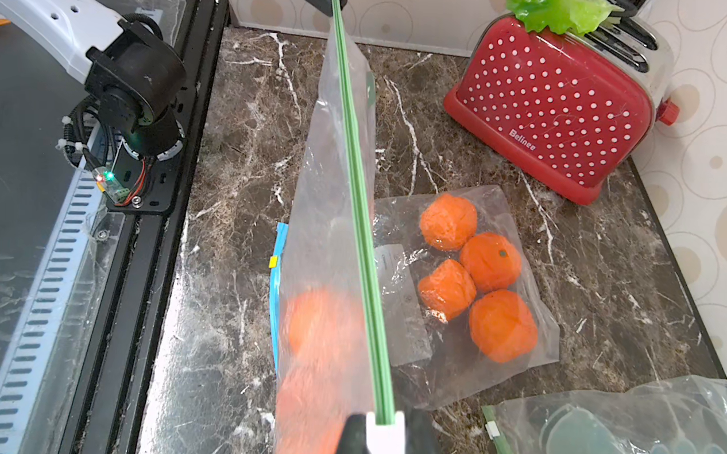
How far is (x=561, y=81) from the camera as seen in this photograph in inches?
18.65

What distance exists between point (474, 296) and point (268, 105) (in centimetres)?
39.5

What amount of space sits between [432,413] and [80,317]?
1.258ft

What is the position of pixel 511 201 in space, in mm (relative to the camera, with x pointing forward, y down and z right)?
(575, -37, 228)

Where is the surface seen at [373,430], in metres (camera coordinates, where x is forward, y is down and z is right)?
(0.084, 0.040, 0.003)

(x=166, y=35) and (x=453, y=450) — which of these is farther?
(x=166, y=35)

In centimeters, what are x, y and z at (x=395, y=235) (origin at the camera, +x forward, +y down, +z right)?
(51.8, 1.0, 4.5)

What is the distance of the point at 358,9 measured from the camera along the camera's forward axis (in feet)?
2.31

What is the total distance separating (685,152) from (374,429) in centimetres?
74.5

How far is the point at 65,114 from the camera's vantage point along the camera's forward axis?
527mm

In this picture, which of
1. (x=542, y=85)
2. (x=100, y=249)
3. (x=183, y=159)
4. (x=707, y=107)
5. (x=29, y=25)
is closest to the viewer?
(x=29, y=25)

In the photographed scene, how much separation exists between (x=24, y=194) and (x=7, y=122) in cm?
11.0

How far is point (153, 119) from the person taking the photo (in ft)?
1.41

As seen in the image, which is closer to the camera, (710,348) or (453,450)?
(453,450)

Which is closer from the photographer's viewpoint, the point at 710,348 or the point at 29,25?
the point at 29,25

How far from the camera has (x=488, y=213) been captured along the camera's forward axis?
51.9 centimetres

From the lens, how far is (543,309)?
17.54 inches

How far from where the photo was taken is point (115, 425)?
0.39 m

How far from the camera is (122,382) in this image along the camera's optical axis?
0.41m

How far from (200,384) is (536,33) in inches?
21.21

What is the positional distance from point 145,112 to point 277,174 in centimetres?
16.8

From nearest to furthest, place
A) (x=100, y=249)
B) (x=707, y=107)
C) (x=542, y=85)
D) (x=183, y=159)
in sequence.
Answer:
1. (x=100, y=249)
2. (x=542, y=85)
3. (x=183, y=159)
4. (x=707, y=107)

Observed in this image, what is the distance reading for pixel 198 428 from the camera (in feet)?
1.30
